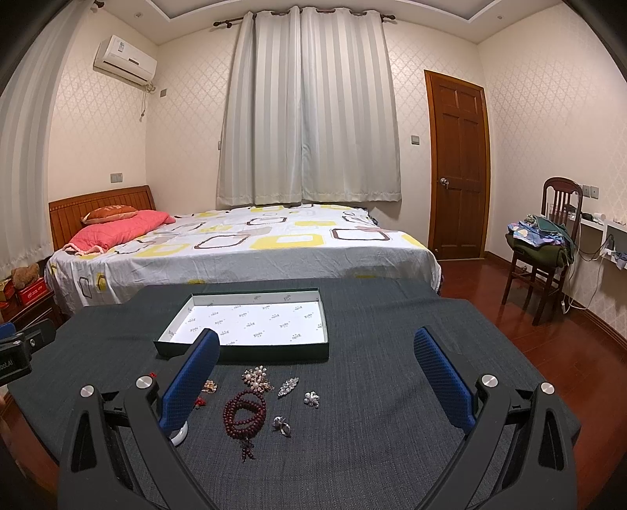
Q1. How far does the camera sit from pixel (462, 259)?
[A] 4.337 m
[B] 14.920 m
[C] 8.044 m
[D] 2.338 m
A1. D

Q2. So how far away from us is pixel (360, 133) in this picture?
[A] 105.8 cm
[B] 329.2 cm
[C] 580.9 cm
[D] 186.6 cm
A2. D

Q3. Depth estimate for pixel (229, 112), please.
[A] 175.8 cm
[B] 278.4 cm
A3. A

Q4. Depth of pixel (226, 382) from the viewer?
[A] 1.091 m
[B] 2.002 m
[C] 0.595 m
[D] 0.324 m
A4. D

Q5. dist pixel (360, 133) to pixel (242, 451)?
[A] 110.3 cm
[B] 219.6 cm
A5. B

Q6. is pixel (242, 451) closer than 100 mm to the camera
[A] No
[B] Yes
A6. A

